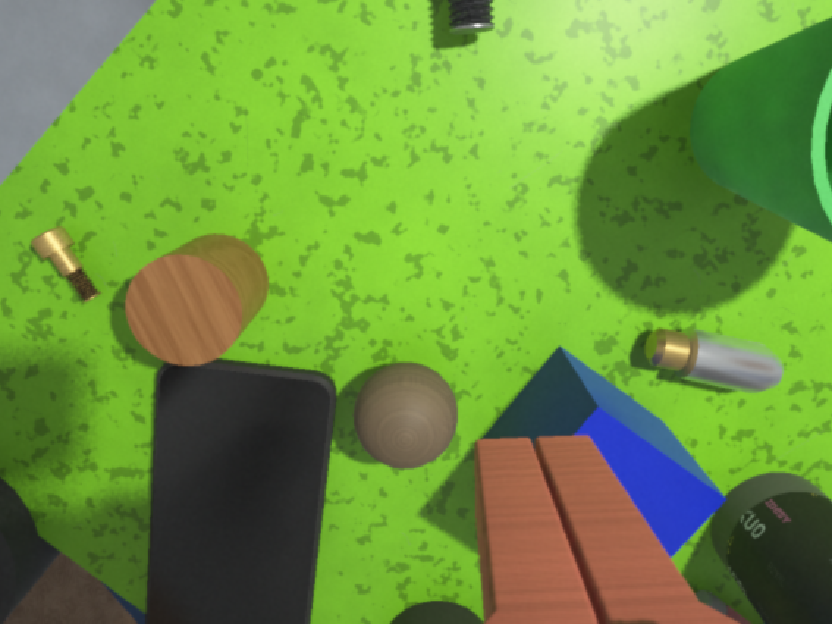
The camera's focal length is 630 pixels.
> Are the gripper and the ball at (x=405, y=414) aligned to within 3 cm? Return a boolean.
False
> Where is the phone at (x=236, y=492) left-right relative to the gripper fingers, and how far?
The side offset from the fingertips to the phone at (x=236, y=492) works out to 9.2 cm left.
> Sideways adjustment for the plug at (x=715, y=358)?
The lateral offset of the plug at (x=715, y=358) from the gripper fingertips is 9.5 cm right.
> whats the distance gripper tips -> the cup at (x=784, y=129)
The straight-line distance between the gripper tips and the cup at (x=784, y=129) is 11.5 cm.
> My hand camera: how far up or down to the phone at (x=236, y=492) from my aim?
The up/down move of the end effector in its own frame that lines it up with the phone at (x=236, y=492) is 9.2 cm down.
